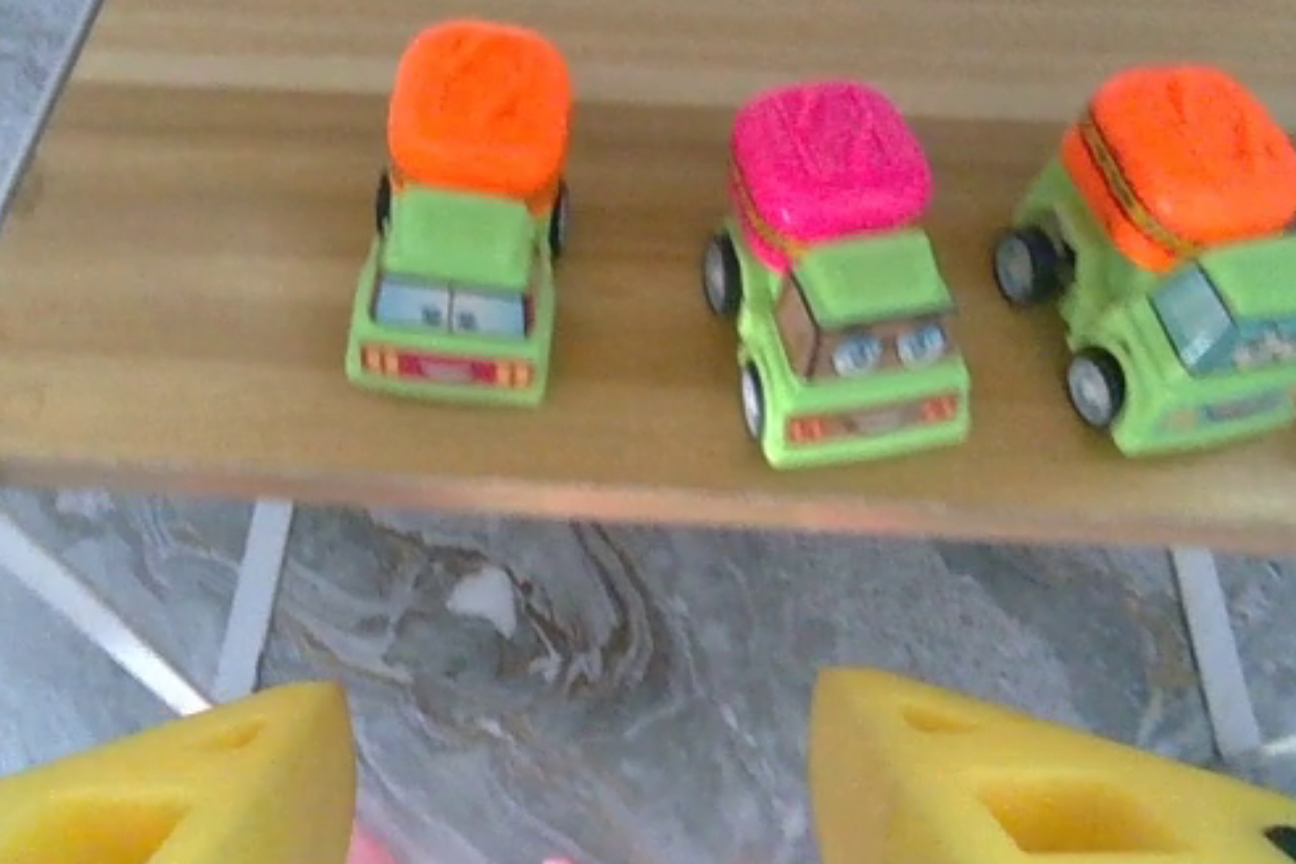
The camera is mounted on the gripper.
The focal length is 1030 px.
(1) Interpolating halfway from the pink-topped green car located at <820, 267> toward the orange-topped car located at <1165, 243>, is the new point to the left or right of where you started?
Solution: right
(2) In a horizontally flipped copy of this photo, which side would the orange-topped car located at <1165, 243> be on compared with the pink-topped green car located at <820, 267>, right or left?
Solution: left
